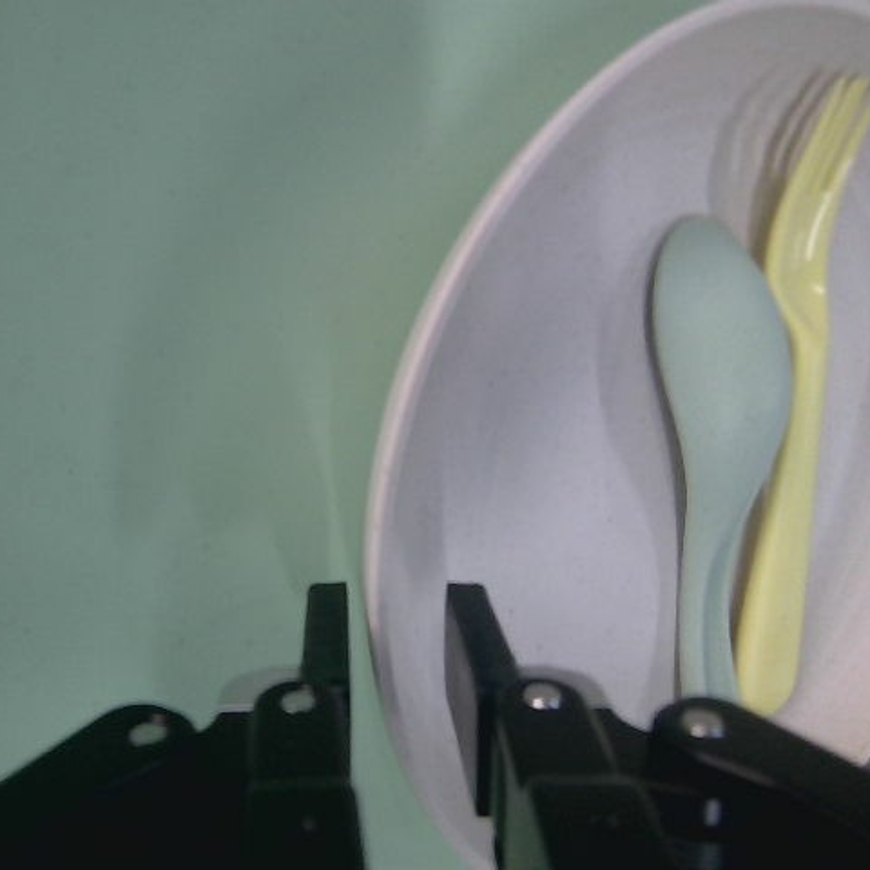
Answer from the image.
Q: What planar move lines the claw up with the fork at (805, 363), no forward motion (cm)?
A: right 9.7 centimeters / up 4.5 centimeters
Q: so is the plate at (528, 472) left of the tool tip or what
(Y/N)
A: N
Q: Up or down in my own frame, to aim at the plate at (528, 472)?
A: up
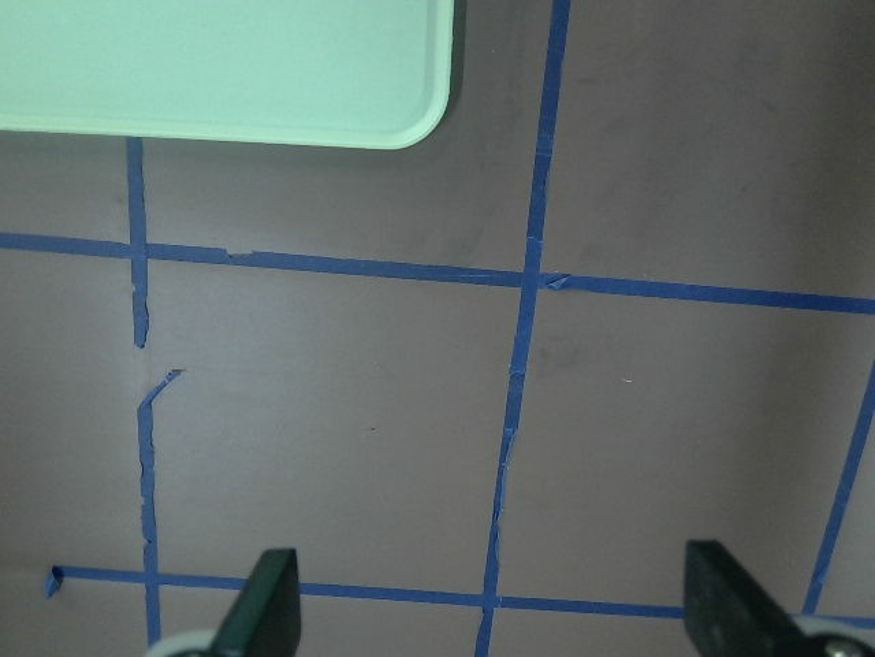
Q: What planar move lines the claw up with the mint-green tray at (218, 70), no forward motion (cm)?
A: left 14.1 centimeters / up 18.4 centimeters
